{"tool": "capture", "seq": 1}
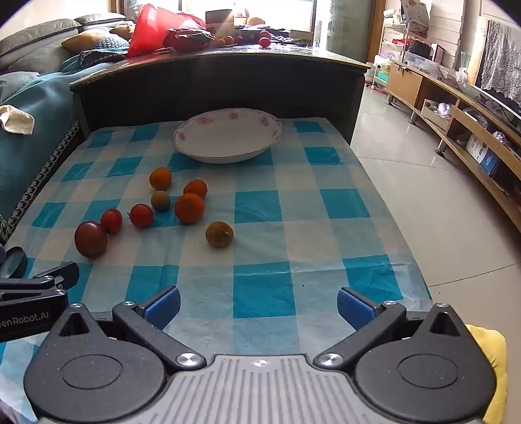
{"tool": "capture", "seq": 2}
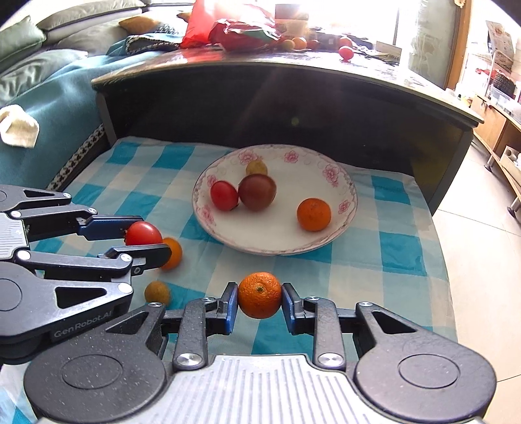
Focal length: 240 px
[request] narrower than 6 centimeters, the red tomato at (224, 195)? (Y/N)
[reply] Y
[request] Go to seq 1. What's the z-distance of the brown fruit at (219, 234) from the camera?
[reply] approximately 24.0 centimeters
